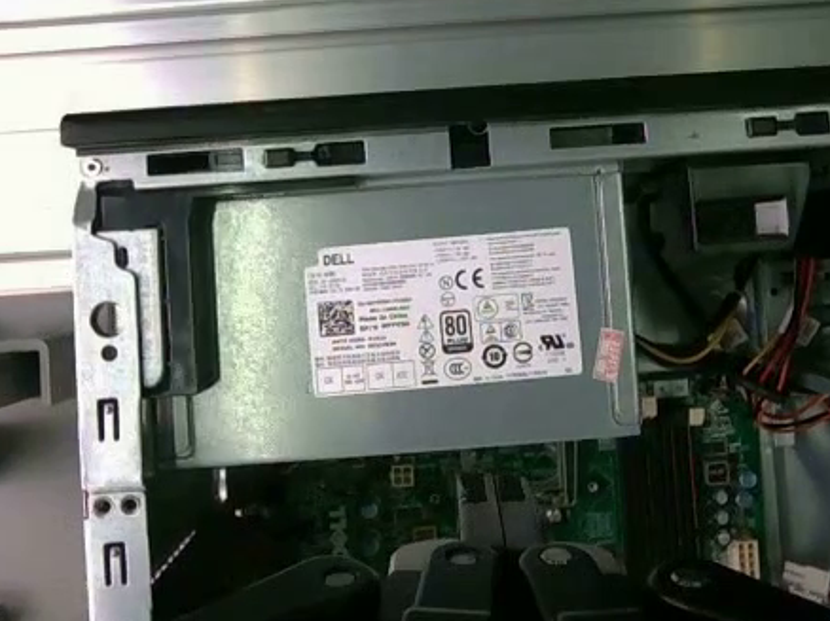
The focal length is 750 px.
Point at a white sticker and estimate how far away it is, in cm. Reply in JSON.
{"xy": [438, 311], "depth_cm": 21.6}
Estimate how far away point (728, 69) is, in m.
0.381
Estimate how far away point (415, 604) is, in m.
0.098
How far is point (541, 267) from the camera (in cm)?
21.7
